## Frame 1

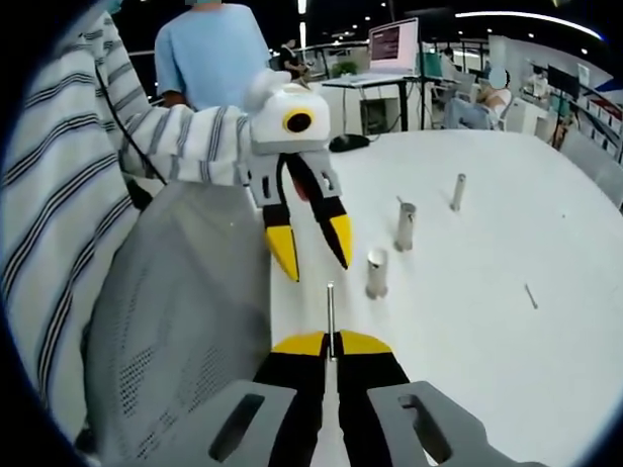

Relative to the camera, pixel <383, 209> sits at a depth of 32.7 cm.
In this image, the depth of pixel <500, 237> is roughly 22.9 cm.
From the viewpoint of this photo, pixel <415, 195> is 33.7 cm away.
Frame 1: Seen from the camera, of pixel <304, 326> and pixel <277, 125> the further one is pixel <304, 326>.
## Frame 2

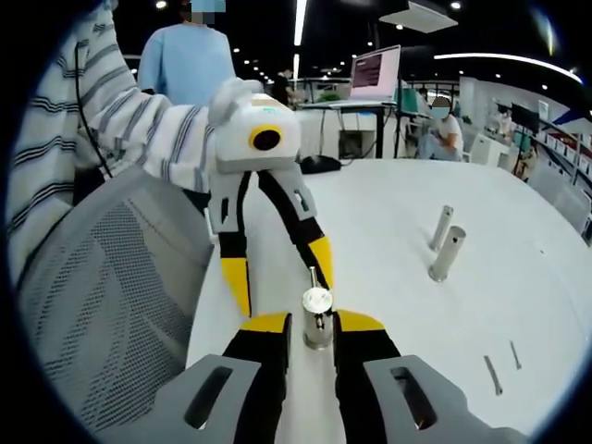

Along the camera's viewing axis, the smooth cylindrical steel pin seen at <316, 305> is 11.2 cm out.
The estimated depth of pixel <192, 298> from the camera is 19.6 cm.
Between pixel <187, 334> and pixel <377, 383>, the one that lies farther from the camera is pixel <187, 334>.
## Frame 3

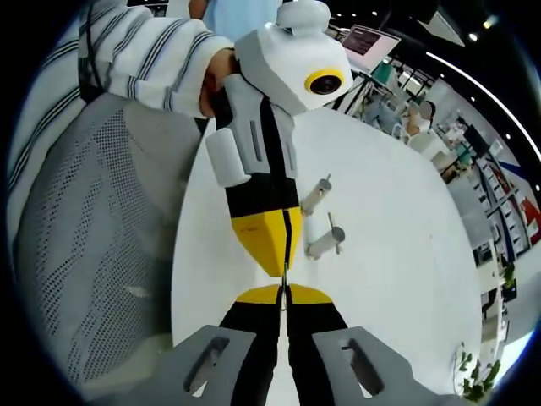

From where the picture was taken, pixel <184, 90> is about 10.5 cm away.
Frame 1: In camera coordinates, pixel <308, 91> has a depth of 16.4 cm.
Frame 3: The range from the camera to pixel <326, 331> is 5.5 cm.
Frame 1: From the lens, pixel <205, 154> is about 25.3 cm away.
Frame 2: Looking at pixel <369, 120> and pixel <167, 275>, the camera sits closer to pixel <167, 275>.
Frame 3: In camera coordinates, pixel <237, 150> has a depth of 8.8 cm.
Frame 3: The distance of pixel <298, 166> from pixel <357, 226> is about 15.2 cm.
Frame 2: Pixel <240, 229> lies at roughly 15.5 cm from the camera.
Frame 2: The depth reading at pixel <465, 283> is 16.9 cm.
